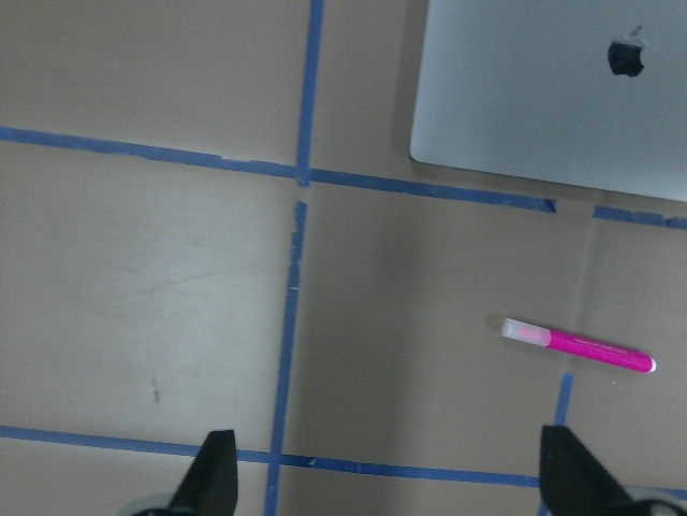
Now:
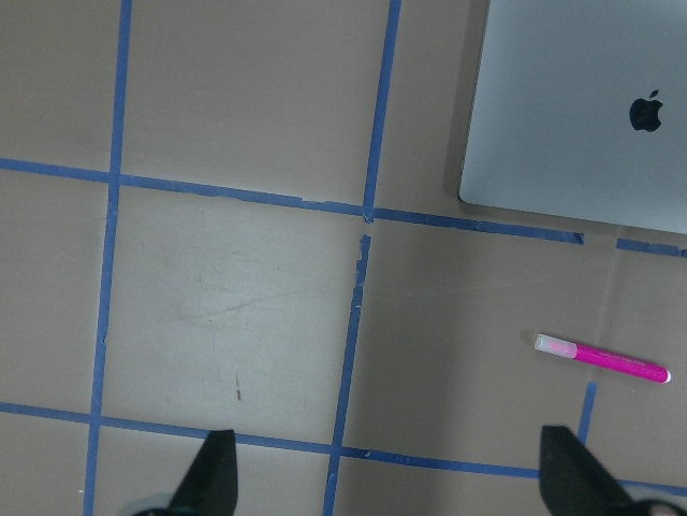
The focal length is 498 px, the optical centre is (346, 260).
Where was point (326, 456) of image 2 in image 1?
[264, 465]
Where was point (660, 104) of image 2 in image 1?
[643, 45]
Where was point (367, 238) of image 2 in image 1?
[303, 205]
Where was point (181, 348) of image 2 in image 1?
[82, 342]
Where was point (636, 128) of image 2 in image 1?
[615, 72]
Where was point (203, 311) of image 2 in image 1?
[106, 296]
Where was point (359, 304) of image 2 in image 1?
[295, 286]
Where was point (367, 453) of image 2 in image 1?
[312, 460]
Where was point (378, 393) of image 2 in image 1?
[320, 391]
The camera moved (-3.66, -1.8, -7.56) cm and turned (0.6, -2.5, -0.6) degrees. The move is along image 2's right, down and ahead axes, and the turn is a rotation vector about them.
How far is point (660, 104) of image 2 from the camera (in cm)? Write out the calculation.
Match in image 1: (643, 45)
Lens distortion: small
Without the rotation = (643, 45) rotated by (-0.6, 2.5, 0.6) degrees = (674, 49)
Shift in y = 49 - 104 = -55 px
Pixels from centre = 49 - 260 = -211 px
Depth = (focal length · move down - pixels from centre · move ahead) / shift = (498 · (-1.8) - (-211) · (-7.56)) / (-55) = (-896.4 - 1595.16) / (-55) = -2491.56 / (-55) = 45.3 cm
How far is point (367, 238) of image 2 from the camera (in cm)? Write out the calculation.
Match in image 1: (303, 205)
Lens distortion: small
Without the rotation = (303, 205) rotated by (-0.6, 2.5, 0.6) degrees = (325, 210)
Shift in x = 325 - 367 = -42 px
Pixels from centre = 325 - 346 = -21 px
Depth = (focal length · move right - pixels from centre · move ahead) / shift = (498 · (-3.66) - (-21) · (-7.56)) / (-42) = (-1822.68 - 158.76) / (-42) = -1981.44 / (-42) = 47.2 cm
